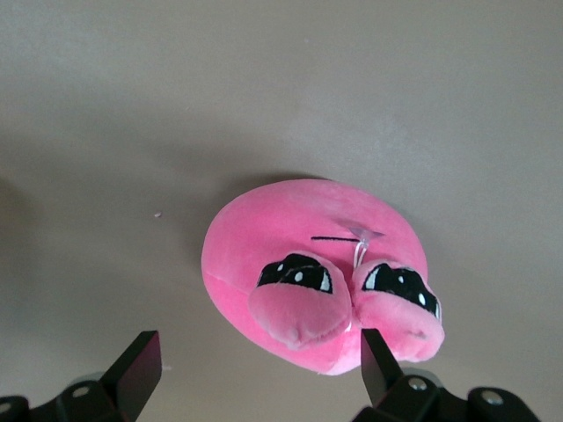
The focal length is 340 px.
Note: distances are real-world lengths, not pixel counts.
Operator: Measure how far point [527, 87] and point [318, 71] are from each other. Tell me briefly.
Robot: The distance of point [527, 87] from point [318, 71] is about 199 mm.
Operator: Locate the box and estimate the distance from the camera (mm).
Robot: I can't tell, because I don't see any box.
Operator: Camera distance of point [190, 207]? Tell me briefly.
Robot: By my estimate, point [190, 207] is 350 mm from the camera.
